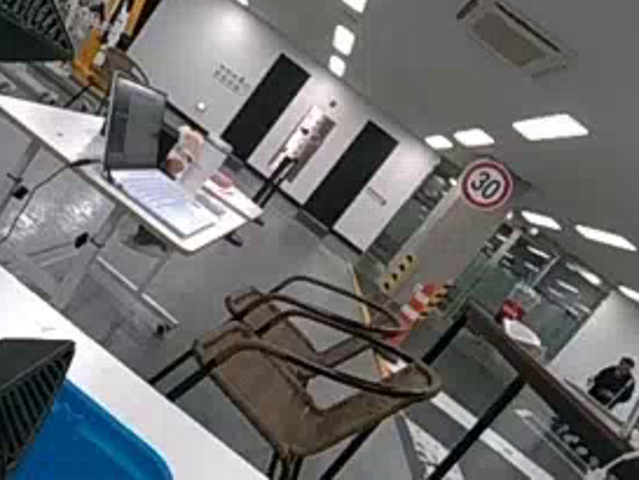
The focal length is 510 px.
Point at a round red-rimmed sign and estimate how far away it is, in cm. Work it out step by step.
Location: (485, 183)
Edges: (462, 184), (511, 184)
Size in pixels = 511 - 462 = 49 px
Real size ≈ 44.6 cm
Depth = focal length * real size / size in pixels = 510 * 44.6 / 49 = 464.2 cm
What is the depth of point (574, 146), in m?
4.997
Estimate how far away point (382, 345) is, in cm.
162.5
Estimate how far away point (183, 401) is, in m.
1.928
